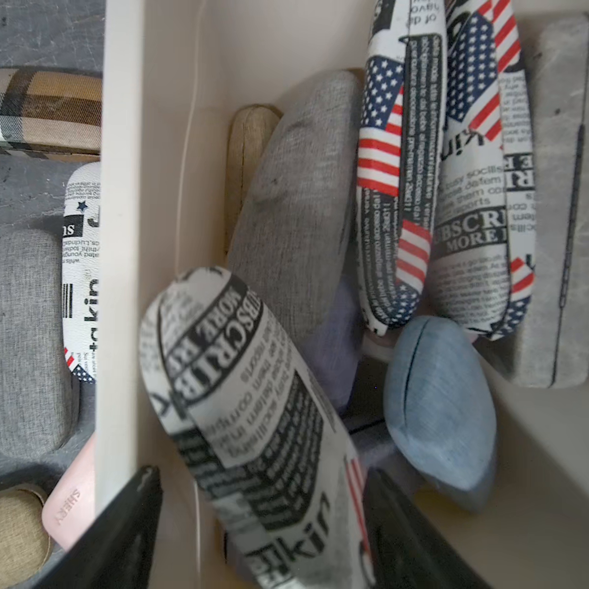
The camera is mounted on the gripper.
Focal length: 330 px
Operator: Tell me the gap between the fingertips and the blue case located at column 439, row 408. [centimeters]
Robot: 9.1 centimeters
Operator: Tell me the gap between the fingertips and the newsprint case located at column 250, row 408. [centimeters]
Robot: 3.2 centimeters
